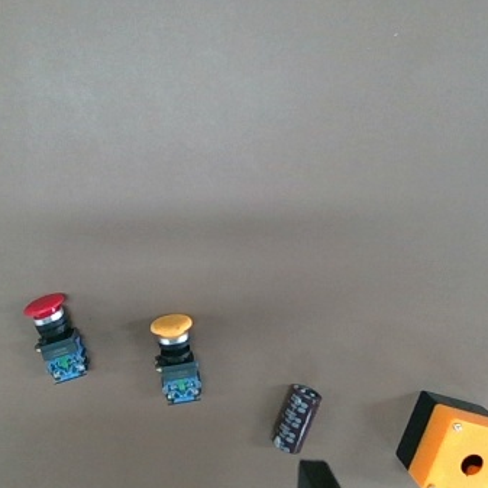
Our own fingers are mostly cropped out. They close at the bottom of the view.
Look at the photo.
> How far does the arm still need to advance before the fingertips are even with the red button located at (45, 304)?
35.1 centimeters or so.
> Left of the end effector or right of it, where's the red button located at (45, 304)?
Confirmed: left.
